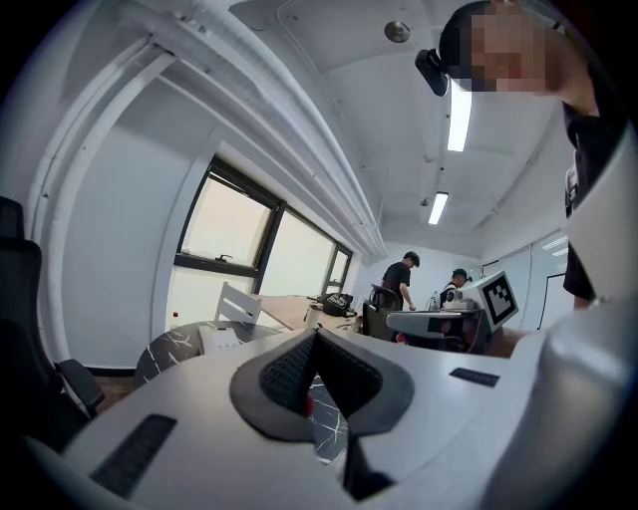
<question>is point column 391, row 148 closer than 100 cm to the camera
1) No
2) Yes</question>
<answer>1)</answer>
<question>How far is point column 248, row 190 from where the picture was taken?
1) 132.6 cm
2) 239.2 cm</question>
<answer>1)</answer>
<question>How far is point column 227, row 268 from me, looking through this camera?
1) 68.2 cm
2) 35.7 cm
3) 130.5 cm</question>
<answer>3)</answer>
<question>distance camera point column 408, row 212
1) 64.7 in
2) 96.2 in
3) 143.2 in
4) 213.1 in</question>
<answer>3)</answer>
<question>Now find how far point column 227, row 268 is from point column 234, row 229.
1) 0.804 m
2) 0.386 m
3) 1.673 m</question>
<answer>2)</answer>
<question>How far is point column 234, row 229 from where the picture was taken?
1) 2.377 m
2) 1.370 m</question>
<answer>2)</answer>
